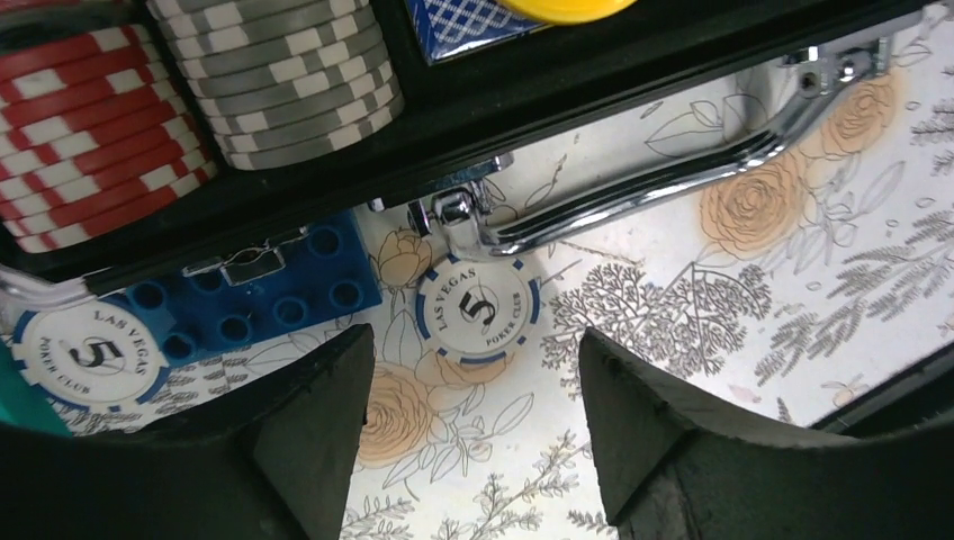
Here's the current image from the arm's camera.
Which direction and how far sideways to align the fingertips with the silver handle located at x=846, y=62? [inches] No need to be exact.
Answer: right: 4 inches
if the hand moves 0.6 inches straight ahead, does it still fall short of the silver handle located at x=846, y=62
Answer: yep
How far is the blue-and-white poker chip located at x=478, y=297 from me, looking through this camera? [inches] No need to be exact.
Answer: 6 inches
